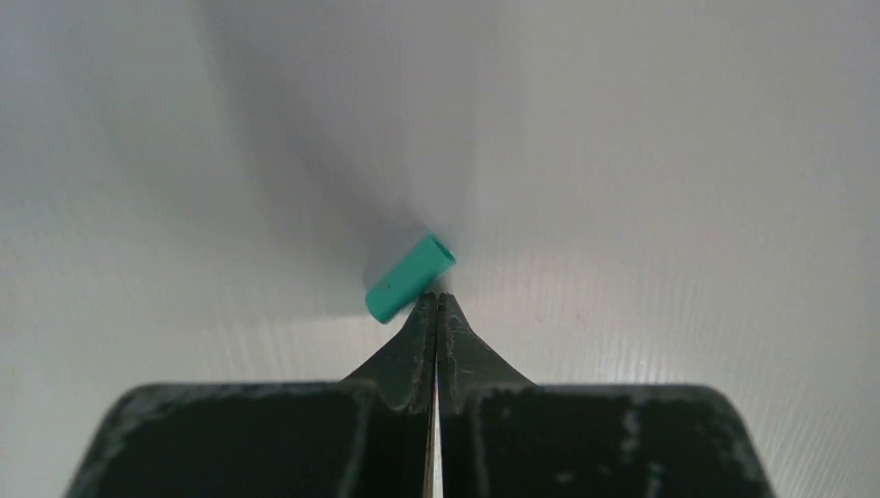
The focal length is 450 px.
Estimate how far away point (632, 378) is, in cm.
18.3
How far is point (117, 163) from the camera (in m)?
0.12
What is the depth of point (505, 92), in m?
0.13
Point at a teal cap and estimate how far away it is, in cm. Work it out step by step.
Pixel: (429, 259)
Edge pixels: (370, 313), (444, 246)
Size in pixels = √((444 - 370)² + (313 - 246)²) = 100 px
Actual size ≈ 3.4 cm
Distance = focal length × actual size / size in pixels = 450 × 3.4 / 100 = 15.3 cm
